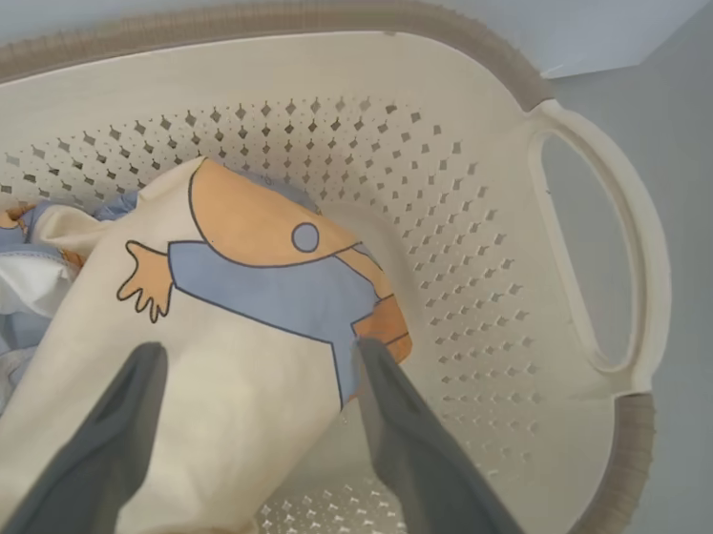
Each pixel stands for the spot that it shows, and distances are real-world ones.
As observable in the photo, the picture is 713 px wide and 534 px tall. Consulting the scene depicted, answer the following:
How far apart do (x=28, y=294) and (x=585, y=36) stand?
329 millimetres

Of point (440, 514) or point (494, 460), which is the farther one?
point (494, 460)

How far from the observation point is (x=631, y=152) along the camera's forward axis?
362mm

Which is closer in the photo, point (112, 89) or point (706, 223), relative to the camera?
point (112, 89)

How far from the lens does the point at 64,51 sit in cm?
16.5

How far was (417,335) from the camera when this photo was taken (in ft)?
0.910

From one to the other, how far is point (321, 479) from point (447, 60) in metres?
0.214

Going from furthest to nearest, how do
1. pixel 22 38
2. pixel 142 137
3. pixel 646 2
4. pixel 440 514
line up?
pixel 646 2 > pixel 142 137 > pixel 22 38 > pixel 440 514

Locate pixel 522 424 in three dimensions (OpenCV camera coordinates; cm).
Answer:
(6.7, 6.5, 20.7)

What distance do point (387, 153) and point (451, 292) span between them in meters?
0.079

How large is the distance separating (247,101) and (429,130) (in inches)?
3.36

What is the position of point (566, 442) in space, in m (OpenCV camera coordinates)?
(0.075, 0.064, 0.186)

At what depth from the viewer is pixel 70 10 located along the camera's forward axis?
0.156 meters

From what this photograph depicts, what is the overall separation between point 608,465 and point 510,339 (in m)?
0.064

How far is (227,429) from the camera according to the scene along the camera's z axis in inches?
7.04

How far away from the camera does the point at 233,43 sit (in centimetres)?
18.5

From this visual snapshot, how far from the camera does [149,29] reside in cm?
17.5

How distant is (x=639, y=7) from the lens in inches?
11.10

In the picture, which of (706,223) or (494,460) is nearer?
(494,460)

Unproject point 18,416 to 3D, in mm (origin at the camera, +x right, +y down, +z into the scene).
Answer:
(-130, 58, 161)

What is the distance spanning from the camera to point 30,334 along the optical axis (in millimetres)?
181

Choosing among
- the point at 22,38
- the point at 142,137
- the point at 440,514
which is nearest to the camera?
the point at 440,514

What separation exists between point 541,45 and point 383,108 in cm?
12.5
